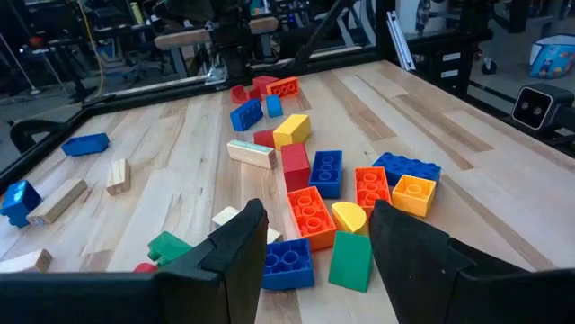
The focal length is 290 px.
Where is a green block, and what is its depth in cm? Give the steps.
Position in the image: (350, 269)
Endpoints: (347, 287), (356, 234)
Span in pixels = sqrt((356 - 347)^2 + (287 - 234)^2) = 54 px
Physical span: about 3.8 cm
Distance = focal length * physical span / span in pixels = 290 * 3.8 / 54 = 20.4 cm
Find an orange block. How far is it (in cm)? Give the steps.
Position in the image: (310, 215)
Endpoints: (296, 224), (327, 212)
Span in pixels = sqrt((327 - 296)^2 + (224 - 212)^2) = 33 px
Physical span: about 2.7 cm
Distance = focal length * physical span / span in pixels = 290 * 2.7 / 33 = 23.7 cm
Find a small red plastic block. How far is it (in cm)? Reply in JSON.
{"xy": [264, 135], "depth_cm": 35.9}
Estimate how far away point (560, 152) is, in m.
0.274
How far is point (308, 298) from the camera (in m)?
0.198
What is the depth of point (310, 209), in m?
0.242
